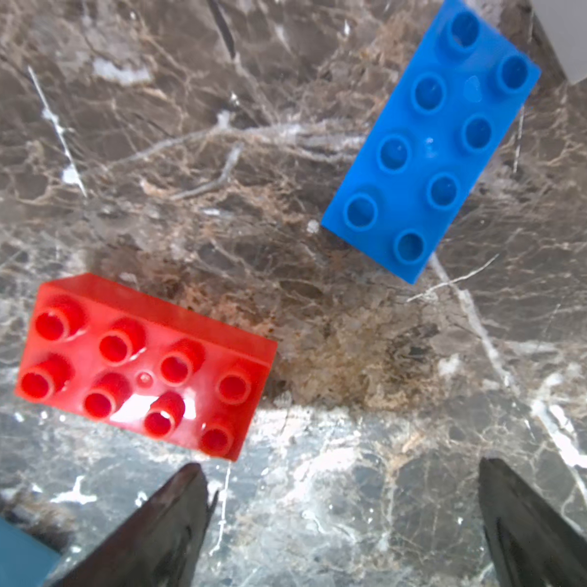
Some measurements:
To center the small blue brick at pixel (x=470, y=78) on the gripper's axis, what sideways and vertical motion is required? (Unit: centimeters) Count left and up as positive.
-3.3, 9.6

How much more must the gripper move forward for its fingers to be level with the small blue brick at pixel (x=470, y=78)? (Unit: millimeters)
39

